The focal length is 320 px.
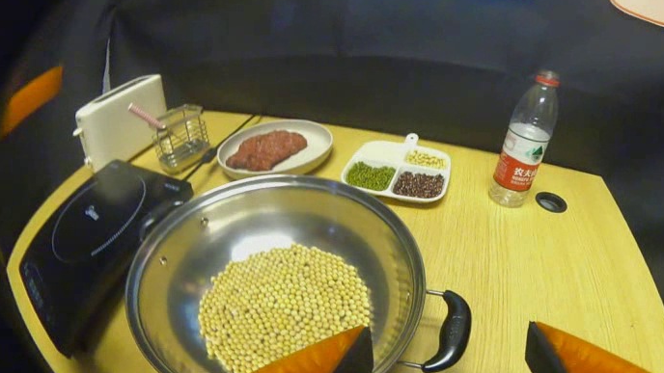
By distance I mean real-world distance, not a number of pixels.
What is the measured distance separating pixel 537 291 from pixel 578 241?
12.9cm

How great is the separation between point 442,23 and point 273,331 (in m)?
0.544

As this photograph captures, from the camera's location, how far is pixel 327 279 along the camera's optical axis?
0.291 metres

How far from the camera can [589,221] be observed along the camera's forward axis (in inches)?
13.25

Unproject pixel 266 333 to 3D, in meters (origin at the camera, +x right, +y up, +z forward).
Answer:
(-0.068, -0.140, 0.242)

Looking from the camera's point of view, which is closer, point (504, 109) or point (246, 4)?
point (504, 109)

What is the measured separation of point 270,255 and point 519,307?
0.268 meters

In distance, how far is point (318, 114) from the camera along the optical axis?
0.662 meters

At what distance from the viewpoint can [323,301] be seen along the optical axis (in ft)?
0.883

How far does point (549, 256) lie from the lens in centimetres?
29.7

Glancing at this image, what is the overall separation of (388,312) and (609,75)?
53.8cm

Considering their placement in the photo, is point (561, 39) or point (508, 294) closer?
point (508, 294)

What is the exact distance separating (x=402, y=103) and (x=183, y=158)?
0.430m

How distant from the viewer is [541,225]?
0.348m

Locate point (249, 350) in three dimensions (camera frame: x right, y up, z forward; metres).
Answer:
(-0.084, -0.150, 0.227)

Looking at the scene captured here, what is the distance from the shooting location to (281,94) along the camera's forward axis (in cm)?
67.4

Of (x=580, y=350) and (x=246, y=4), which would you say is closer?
(x=580, y=350)

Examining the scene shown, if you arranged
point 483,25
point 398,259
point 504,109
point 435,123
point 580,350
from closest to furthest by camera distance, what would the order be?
point 580,350 < point 398,259 < point 483,25 < point 504,109 < point 435,123

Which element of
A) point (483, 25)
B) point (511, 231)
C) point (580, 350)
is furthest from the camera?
point (483, 25)

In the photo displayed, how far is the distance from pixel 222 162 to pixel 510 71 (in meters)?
0.520

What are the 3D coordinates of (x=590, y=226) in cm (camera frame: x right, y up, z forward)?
(36.4, -6.3, 32.9)

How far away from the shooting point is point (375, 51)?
52.5 cm

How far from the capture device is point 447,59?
47.4cm
